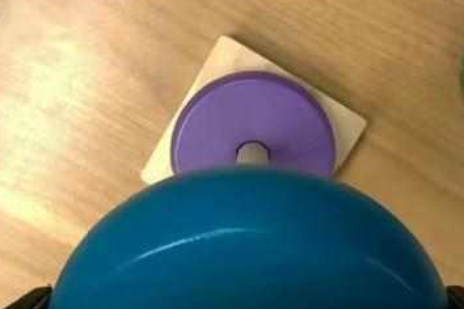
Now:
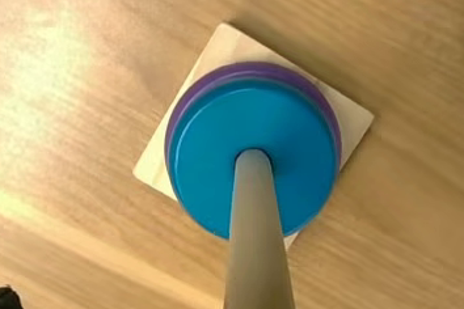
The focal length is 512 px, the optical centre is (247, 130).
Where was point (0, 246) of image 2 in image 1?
[14, 247]
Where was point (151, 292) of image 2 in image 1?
hidden
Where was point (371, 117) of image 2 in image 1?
[364, 123]
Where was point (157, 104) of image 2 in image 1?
[164, 111]
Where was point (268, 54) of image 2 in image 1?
[266, 64]
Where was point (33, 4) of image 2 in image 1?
[49, 19]
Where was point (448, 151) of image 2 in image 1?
[438, 156]
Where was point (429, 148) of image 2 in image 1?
[419, 153]
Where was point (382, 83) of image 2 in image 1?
[374, 91]
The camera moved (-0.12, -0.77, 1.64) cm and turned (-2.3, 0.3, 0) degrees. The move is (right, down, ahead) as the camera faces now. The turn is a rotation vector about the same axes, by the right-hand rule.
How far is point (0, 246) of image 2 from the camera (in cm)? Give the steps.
Same point in image 1: (14, 247)
Lens distortion: small
Without the rotation = (14, 247) rotated by (2.3, -0.3, 0) degrees = (13, 226)
Parallax in y = 226 − 246 = -20 px
Pixels from centre = 226 − 130 = 96 px
Depth = (focal length × move down − pixels from centre × move ahead) / parallax = (512 × (-0.77) − 96 × 1.64) / (-20) = (-394.24 − 157.44) / (-20) = -551.68 / (-20) = 27.6 cm
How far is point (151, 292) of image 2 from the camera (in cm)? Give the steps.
Same point in image 1: hidden, so can't triangulate
Depth by eye ≈ 27.2 cm
